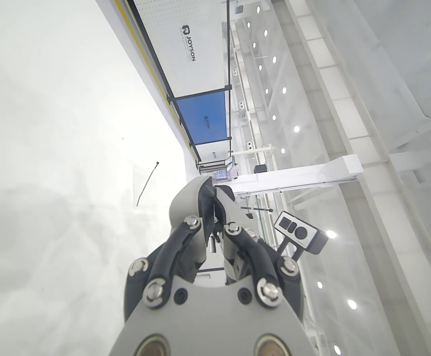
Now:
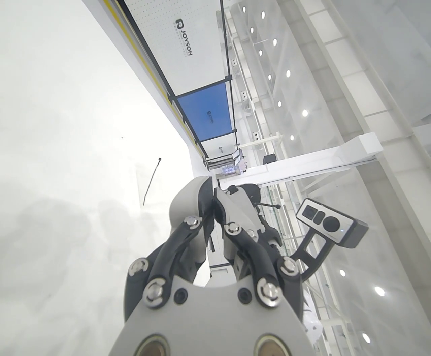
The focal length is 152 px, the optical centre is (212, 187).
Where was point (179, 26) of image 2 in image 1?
[185, 32]
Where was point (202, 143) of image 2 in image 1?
[197, 146]
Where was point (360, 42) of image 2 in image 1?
[352, 70]
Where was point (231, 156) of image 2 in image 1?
[223, 162]
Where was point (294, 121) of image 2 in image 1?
[286, 136]
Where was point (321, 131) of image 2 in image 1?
[309, 148]
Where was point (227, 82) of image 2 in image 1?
[227, 91]
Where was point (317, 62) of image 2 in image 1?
[311, 84]
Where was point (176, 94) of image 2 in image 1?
[175, 96]
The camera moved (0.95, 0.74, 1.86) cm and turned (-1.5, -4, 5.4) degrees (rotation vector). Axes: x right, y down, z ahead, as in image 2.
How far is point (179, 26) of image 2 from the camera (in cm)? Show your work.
In image 1: (185, 32)
Lens distortion: small
With the camera's turn undone = (185, 32) rotated by (1.5, 4, -5.4) degrees = (180, 29)
Shift in y = 29 - 26 = 3 px, too small to triangulate
Estimated depth ~ 141.3 cm
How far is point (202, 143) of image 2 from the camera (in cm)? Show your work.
In image 1: (197, 146)
Lens distortion: small
With the camera's turn undone = (197, 146) rotated by (1.5, 4, -5.4) degrees = (204, 143)
Shift in x = 204 - 202 = 2 px, too small to triangulate
Estimated depth ~ 327.0 cm
